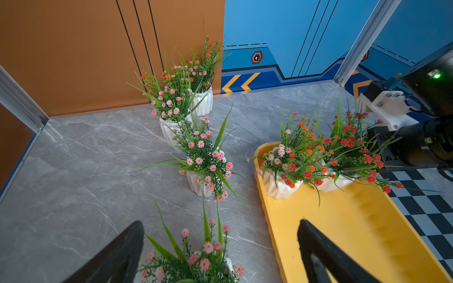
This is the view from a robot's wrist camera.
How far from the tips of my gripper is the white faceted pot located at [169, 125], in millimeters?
The fingertips are 343 mm from the white faceted pot located at [169, 125].
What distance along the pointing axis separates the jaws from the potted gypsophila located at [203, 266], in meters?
Estimated 0.031 m.
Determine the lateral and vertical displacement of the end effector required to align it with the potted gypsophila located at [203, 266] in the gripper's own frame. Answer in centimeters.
The in-plane displacement from the gripper axis to the potted gypsophila located at [203, 266] amounts to 1.9 cm left and 10.2 cm down.
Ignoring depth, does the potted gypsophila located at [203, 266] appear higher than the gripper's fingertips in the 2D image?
No.
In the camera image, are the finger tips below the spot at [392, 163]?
Yes.
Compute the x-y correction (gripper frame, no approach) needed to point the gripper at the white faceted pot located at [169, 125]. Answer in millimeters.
Aligning the claw with the white faceted pot located at [169, 125] in gripper coordinates takes 133 mm left and 64 mm down.
